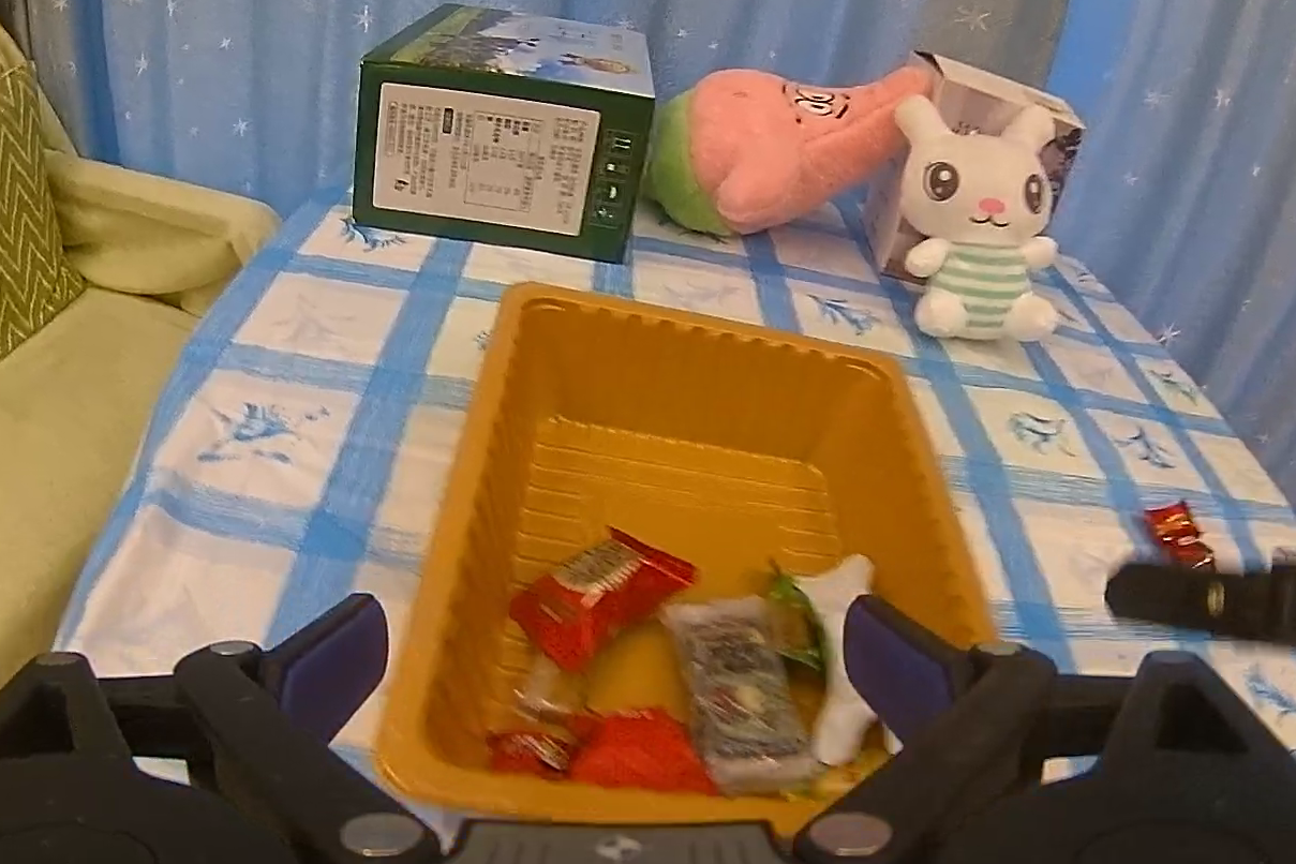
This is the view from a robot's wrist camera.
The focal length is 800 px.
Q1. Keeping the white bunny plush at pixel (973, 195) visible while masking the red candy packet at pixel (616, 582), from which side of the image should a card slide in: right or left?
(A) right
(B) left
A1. B

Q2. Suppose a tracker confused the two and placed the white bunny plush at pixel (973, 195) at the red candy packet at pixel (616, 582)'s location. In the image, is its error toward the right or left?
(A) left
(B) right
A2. A

